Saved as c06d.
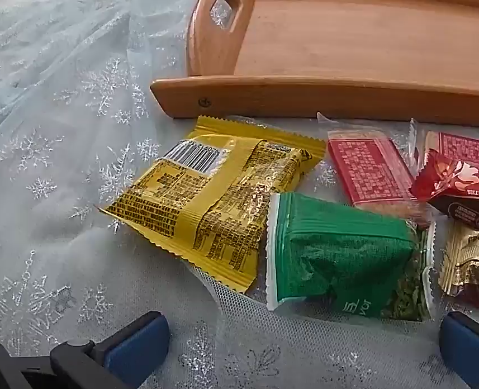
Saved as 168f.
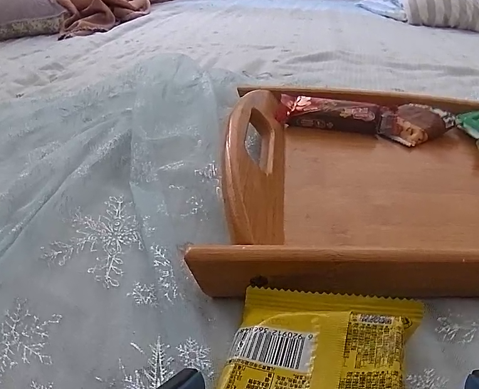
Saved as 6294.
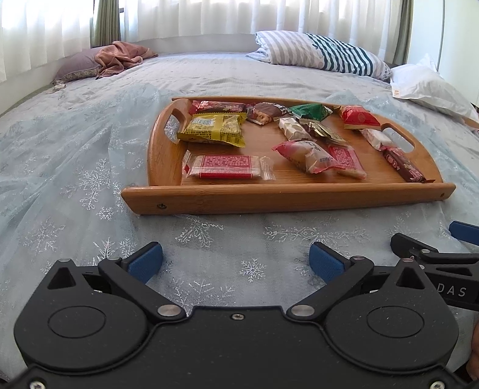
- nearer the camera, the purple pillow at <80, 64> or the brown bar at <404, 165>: brown bar
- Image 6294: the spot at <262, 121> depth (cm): 31.2
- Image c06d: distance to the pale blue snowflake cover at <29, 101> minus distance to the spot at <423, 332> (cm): 14.3
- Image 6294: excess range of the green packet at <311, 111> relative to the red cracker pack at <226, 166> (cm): 11.0
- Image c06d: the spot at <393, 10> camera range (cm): 35.7
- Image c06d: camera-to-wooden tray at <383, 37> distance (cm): 31.2
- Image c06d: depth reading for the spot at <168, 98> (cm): 24.3
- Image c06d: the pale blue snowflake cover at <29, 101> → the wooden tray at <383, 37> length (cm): 28.0
